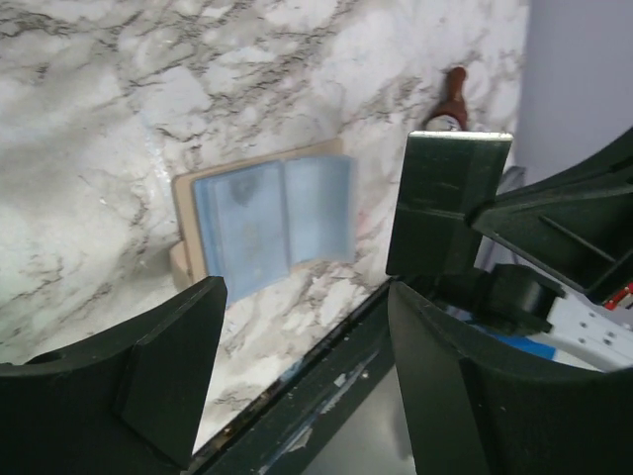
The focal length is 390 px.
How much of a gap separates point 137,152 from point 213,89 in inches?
2.44

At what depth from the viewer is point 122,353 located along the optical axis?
0.252 ft

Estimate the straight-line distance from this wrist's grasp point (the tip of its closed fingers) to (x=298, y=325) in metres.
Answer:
0.226

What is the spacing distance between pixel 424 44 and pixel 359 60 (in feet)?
0.351

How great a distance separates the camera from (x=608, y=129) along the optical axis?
0.577 m

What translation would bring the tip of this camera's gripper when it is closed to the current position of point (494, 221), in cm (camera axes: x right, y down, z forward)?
(10.0, -3.0, 5.7)

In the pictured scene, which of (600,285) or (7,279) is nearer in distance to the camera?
(7,279)

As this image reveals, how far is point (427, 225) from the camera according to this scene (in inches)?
8.30

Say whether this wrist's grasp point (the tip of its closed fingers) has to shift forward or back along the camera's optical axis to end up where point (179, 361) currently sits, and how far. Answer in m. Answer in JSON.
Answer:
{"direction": "back", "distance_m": 0.046}

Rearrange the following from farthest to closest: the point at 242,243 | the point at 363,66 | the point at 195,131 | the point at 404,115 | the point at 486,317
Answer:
the point at 486,317 → the point at 404,115 → the point at 363,66 → the point at 242,243 → the point at 195,131

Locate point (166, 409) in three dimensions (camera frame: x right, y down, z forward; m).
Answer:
(-0.038, 0.041, 0.095)

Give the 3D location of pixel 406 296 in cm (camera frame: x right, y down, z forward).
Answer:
(2.8, 1.7, 12.3)

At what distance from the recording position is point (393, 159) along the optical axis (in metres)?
0.407

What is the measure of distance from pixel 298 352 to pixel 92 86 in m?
0.278

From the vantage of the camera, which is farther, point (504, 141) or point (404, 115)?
point (404, 115)

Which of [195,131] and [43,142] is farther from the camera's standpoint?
[195,131]

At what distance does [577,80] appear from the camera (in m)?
0.569

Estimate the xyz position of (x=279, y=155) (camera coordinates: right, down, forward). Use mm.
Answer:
(-30, -65, 293)

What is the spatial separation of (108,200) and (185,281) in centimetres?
7.3

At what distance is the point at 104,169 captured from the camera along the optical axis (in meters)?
0.209

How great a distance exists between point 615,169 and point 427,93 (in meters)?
0.251

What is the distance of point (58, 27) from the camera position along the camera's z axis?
17.8 centimetres

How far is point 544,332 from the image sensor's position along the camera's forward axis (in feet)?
1.445

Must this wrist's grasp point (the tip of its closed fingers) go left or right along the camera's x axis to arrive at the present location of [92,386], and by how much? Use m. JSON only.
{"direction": "left", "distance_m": 0.032}

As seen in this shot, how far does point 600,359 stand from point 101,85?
529 mm

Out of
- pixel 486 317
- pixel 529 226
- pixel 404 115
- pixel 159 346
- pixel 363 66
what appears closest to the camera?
pixel 159 346

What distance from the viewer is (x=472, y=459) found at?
6.8cm
